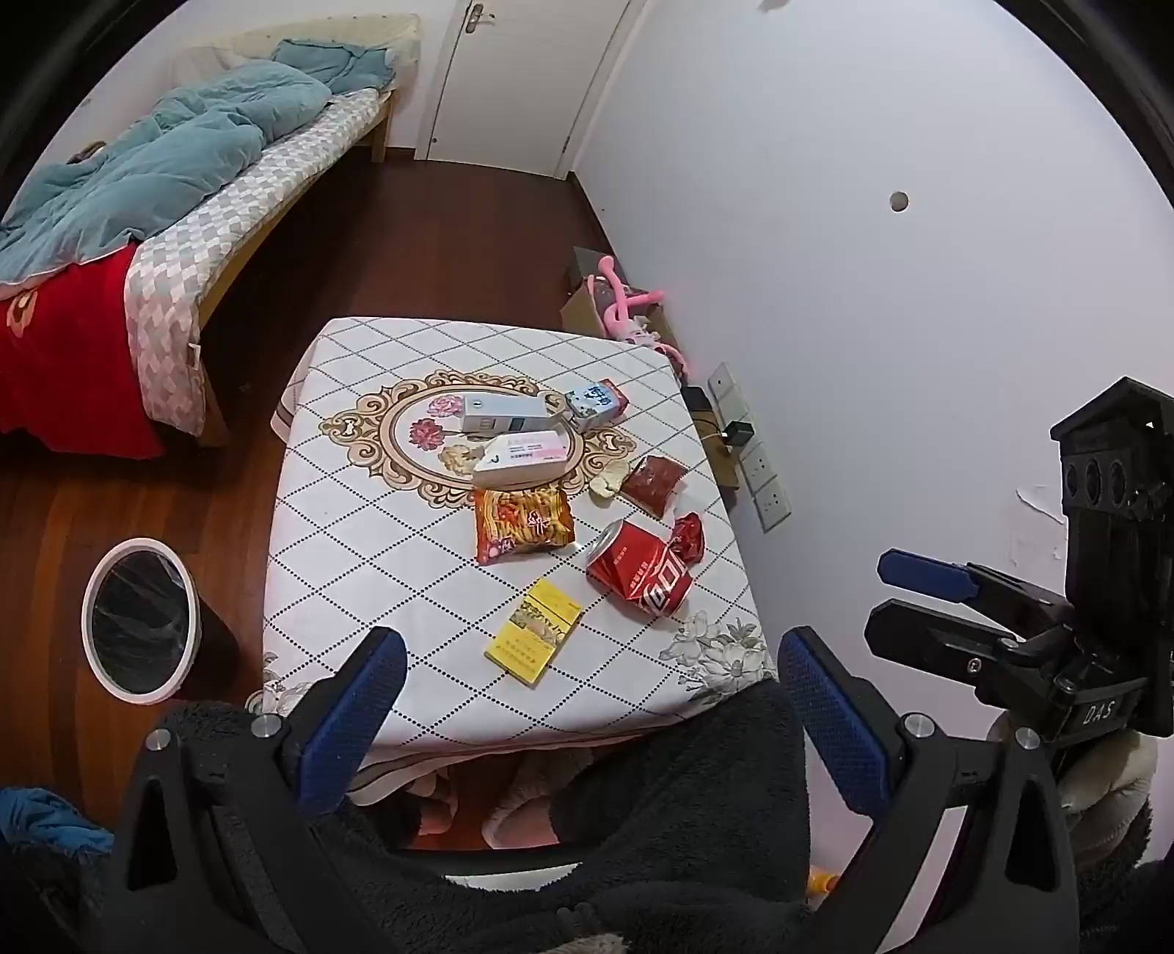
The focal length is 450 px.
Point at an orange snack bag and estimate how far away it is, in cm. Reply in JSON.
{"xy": [523, 522], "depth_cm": 47.2}
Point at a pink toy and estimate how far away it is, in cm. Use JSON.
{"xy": [624, 301], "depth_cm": 125.9}
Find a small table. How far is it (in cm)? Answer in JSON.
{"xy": [353, 514], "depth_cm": 42.2}
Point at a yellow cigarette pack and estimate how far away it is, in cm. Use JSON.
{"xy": [534, 632], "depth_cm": 41.8}
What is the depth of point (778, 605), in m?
0.897
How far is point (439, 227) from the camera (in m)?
1.525
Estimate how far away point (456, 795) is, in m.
0.626
